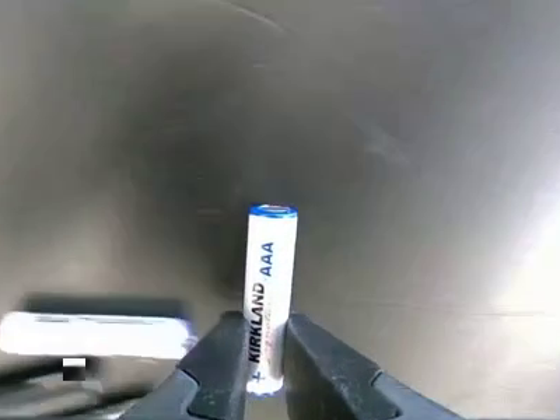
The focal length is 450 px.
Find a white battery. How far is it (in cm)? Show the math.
Location: (268, 286)
Edges: (262, 394), (273, 204)
Span in pixels = sqrt((273 - 262)^2 + (394 - 204)^2) = 190 px
Actual span: about 4.6 cm
Distance from the camera = focal length * actual span / span in pixels = 450 * 4.6 / 190 = 10.9 cm
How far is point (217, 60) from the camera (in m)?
0.10
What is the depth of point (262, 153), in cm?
11.3
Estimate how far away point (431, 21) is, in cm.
10.5
